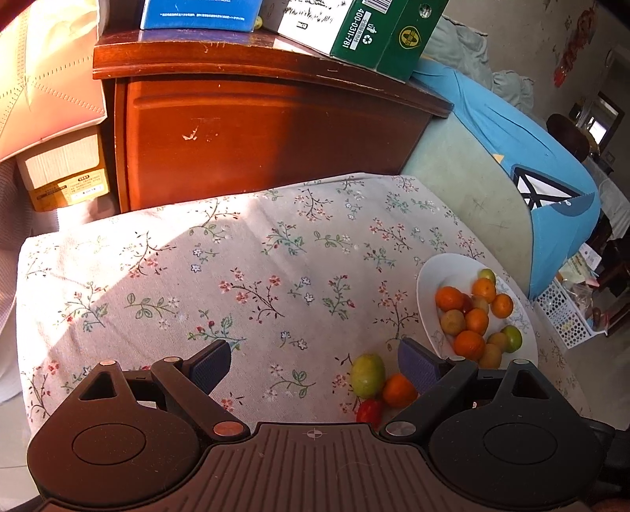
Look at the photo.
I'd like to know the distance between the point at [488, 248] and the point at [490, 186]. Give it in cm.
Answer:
10.1 centimeters
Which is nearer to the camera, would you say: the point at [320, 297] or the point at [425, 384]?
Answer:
the point at [425, 384]
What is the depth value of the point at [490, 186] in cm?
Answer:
39.0 centimeters
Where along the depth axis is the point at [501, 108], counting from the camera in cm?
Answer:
33.4 centimeters
